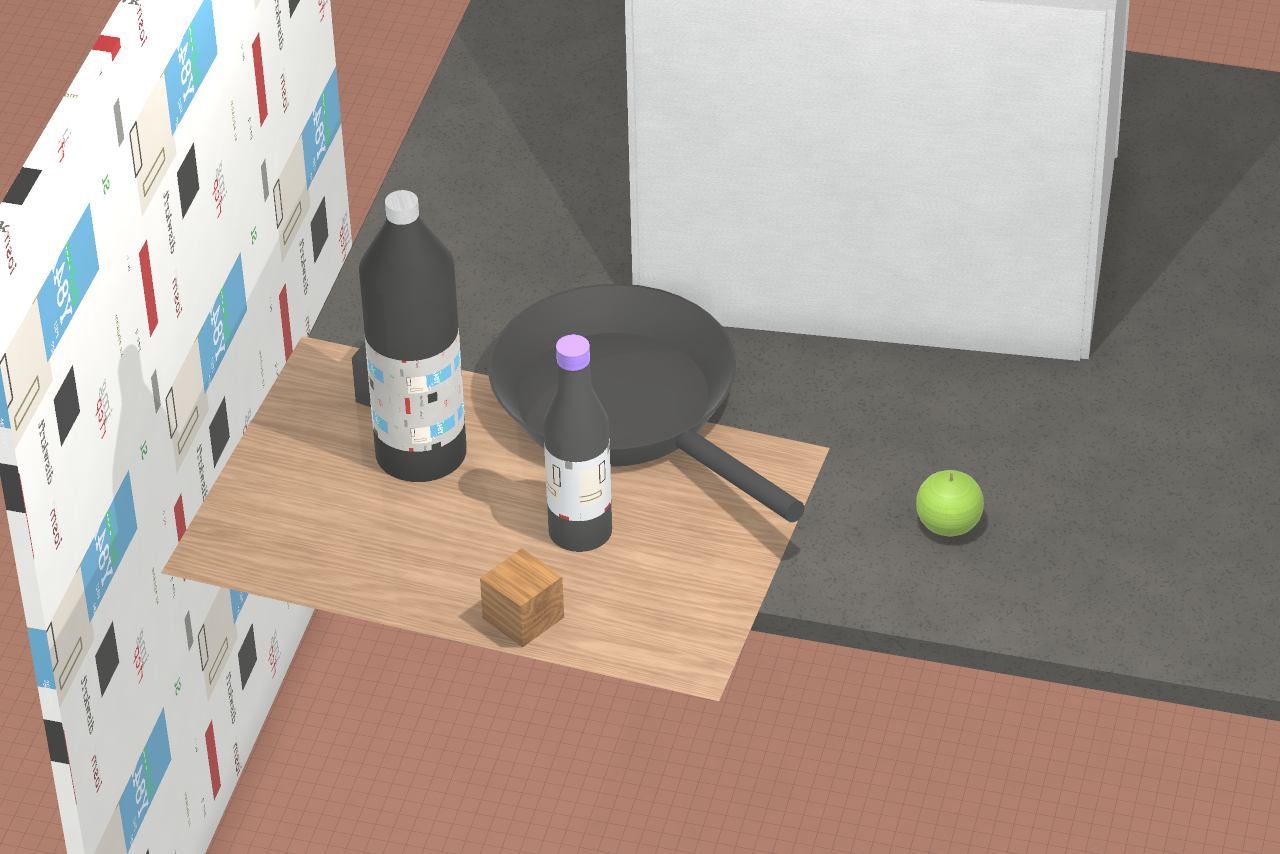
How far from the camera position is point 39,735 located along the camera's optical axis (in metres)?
4.703

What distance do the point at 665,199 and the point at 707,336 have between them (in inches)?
5.67

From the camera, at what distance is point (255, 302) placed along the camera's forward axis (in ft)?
14.483

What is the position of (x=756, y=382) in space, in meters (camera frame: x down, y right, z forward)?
(-0.043, 0.114, 3.879)

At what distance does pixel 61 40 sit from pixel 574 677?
1.481 m

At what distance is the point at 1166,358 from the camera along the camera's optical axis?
3.893 meters

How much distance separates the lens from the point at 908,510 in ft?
12.280

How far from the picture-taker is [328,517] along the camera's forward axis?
3751 mm

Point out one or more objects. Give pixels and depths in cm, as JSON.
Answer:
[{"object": "pan", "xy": [635, 376], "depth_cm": 388.2}]

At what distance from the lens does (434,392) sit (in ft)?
12.180

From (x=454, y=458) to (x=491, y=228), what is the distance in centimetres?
36.1

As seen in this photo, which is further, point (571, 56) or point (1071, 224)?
point (571, 56)

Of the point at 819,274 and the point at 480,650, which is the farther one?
the point at 480,650

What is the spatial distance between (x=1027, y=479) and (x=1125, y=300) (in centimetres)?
28.2

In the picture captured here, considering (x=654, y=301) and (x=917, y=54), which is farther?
(x=654, y=301)

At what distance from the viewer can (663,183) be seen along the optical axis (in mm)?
3830

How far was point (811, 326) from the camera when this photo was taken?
392.2cm

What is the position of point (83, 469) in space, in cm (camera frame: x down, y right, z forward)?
(4.2, -55.3, 394.5)
